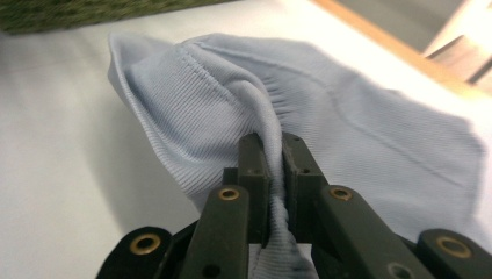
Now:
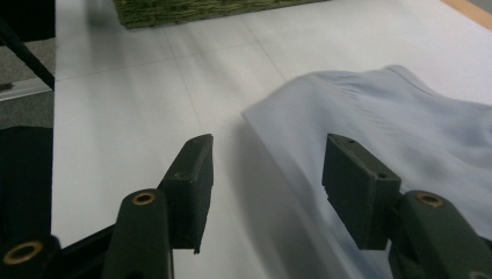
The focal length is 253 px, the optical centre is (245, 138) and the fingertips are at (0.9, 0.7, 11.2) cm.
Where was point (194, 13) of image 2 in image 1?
[84, 18]
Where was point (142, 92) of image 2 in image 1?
[28, 95]
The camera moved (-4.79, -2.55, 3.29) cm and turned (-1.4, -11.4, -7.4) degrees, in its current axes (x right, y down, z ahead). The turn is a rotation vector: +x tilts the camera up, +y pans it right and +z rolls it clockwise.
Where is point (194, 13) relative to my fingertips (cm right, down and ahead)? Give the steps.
Match in image 1: (84, 18)
Lens distortion: small
With the camera's turn undone = (84, 18) rotated by (1.4, 11.4, 7.4) degrees = (161, 7)
Parallax in x = 161 - 194 = -33 px
Pixels from centre = 161 - 245 = -84 px
Depth = (focal length * move right - pixels from centre * move ahead) / parallax = (253 * (-4.79) - (-84) * 3.29) / (-33) = (-1211.87 - (-276.36)) / (-33) = -935.51 / (-33) = 28.3 cm
Right of the camera ≈ -5.8 cm
Down from the camera ≈ -14.1 cm
From the fingertips = (right, down, depth) - fingertips = (-5.8, -14.1, 28.3) - (0.9, 0.7, 11.2) = (-6.7, -14.8, 17.1) cm
If I closed now, would that point be between the fingertips? no
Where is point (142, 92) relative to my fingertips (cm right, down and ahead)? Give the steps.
Match in image 1: (28, 95)
Lens distortion: small
With the camera's turn undone = (28, 95) rotated by (1.4, 11.4, 7.4) degrees = (109, 73)
Parallax in x = 109 - 142 = -33 px
Pixels from centre = 109 - 245 = -136 px
Depth = (focal length * move right - pixels from centre * move ahead) / parallax = (253 * (-4.79) - (-136) * 3.29) / (-33) = (-1211.87 - (-447.44)) / (-33) = -764.43 / (-33) = 23.2 cm
Right of the camera = (x - centre x) * depth / focal length = (142 - 245) * 23.2 / 253 = -9.4 cm
Down from the camera = (y - centre y) * depth / focal length = (92 - 138) * 23.2 / 253 = -4.2 cm
From the fingertips = (right, down, depth) - fingertips = (-9.4, -4.2, 23.2) - (0.9, 0.7, 11.2) = (-10.3, -4.9, 12.0) cm
If I closed now, would that point be between the fingertips? no
